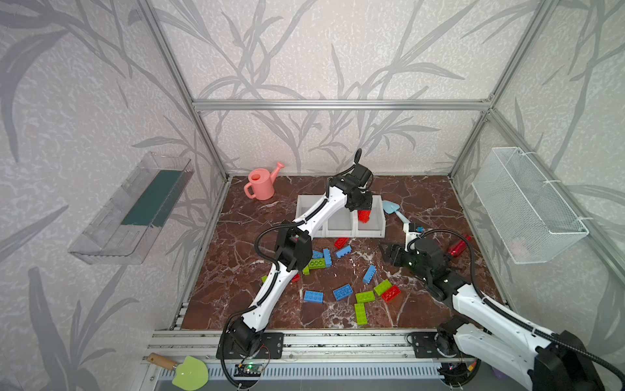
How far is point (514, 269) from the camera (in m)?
0.867
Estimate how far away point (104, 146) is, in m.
0.616
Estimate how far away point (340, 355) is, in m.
0.738
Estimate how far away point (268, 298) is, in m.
0.647
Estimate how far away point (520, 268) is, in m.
0.851
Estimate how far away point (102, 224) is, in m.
0.605
